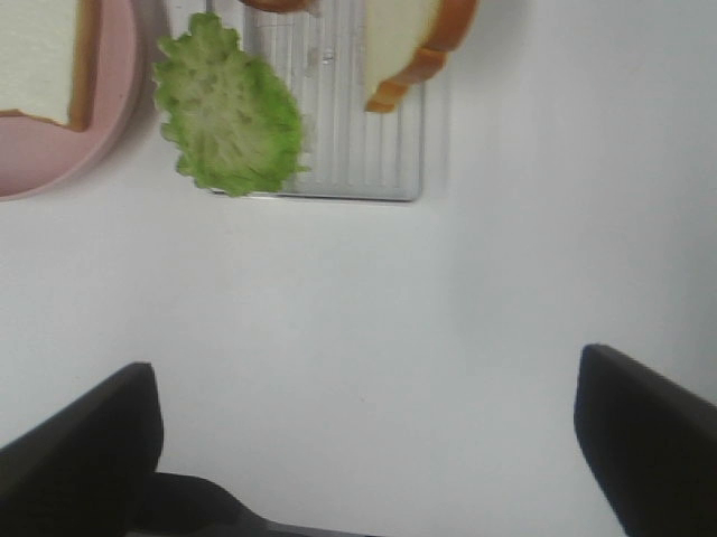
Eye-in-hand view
Prompt: How far off is point [130, 406] from point [655, 112]? Report lengths in millimeters. Answer in JSON.
Response: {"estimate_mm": 361}

Prompt: So how far away from us is point [78, 509] in this picture? Report lengths in millimeters. Answer in JSON.
Response: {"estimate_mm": 88}

Prompt: I'd like the distance from the camera to point [8, 109]. Report lengths in millimeters. Answer in JSON.
Response: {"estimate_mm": 367}

Prompt: From the camera's point of view, is point [328, 109] more than 260 millimeters away? Answer in JSON.
Response: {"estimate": true}

